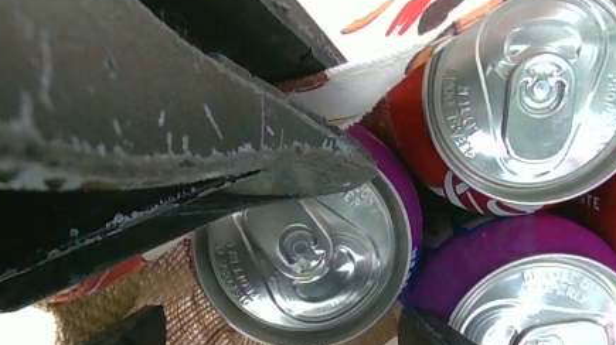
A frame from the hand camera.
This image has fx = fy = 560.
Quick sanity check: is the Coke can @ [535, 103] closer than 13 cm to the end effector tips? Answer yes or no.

yes

